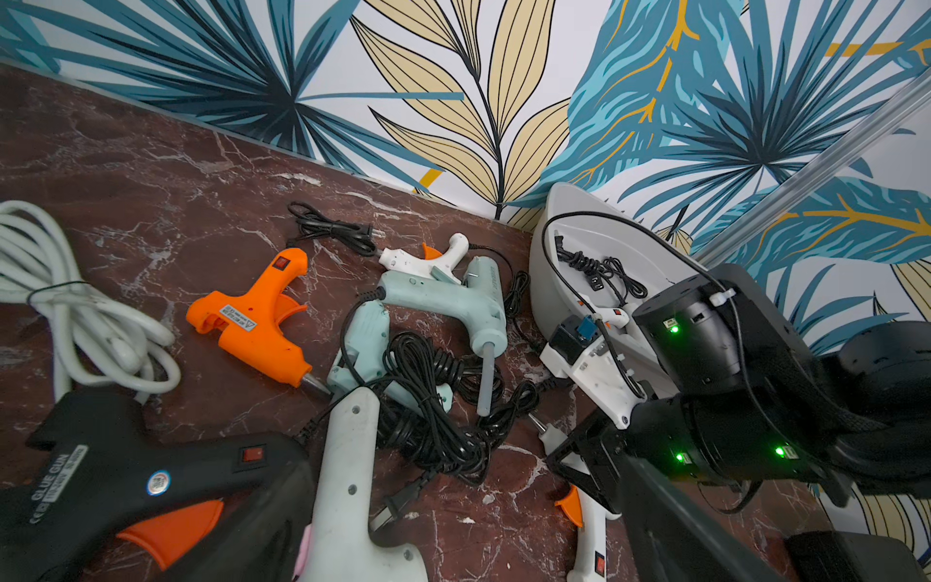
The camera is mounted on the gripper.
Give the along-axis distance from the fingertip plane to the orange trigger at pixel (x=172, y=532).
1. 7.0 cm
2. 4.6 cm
2
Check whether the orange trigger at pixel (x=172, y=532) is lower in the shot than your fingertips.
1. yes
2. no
1
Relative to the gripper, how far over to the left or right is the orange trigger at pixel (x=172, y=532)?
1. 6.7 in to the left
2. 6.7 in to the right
1
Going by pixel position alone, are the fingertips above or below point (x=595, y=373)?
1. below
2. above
1
